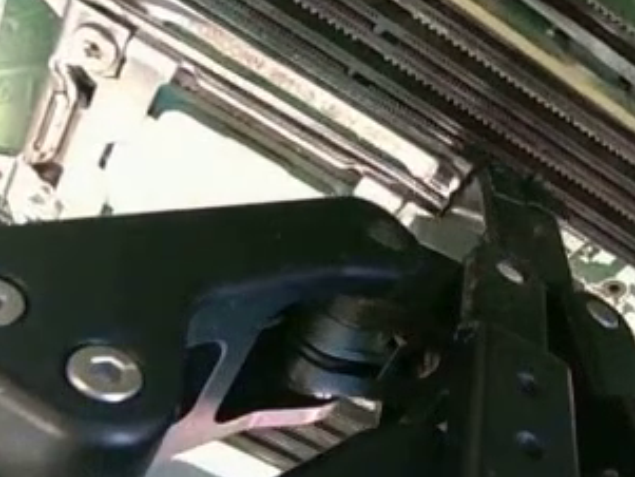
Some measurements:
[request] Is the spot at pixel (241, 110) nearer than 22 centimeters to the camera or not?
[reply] yep
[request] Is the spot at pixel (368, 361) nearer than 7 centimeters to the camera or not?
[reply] nope
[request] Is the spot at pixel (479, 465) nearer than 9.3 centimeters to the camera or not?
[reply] yep
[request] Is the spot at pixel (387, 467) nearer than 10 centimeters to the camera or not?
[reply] yep
